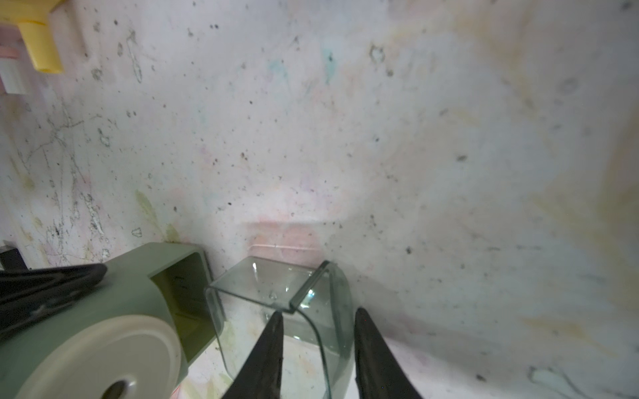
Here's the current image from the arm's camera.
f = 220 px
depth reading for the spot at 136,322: 90 mm
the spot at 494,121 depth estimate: 61 mm
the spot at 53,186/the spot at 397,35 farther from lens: the spot at 53,186
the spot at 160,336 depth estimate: 98 mm
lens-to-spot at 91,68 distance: 134 mm
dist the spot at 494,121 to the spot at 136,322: 141 mm
